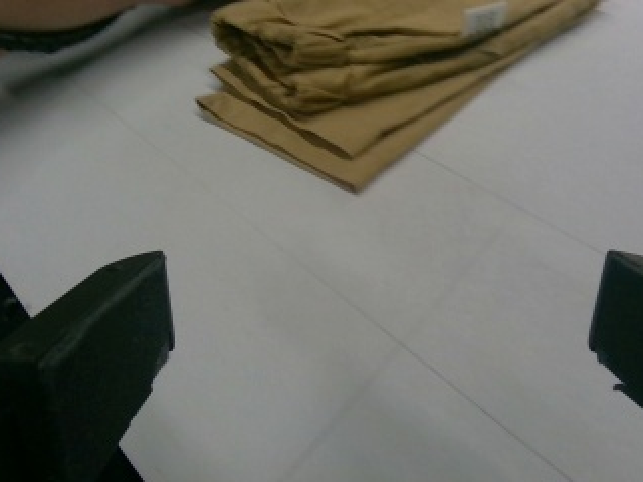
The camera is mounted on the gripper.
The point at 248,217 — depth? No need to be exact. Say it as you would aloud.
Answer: Twenty-four centimetres
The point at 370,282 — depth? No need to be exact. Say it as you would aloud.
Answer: Twenty-one centimetres
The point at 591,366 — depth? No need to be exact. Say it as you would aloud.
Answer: Seventeen centimetres
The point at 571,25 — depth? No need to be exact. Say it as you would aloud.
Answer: Twenty-eight centimetres
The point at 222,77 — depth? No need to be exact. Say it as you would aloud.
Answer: Twenty-nine centimetres
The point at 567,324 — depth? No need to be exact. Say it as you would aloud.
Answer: Eighteen centimetres
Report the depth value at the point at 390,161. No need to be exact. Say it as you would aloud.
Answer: Twenty-four centimetres
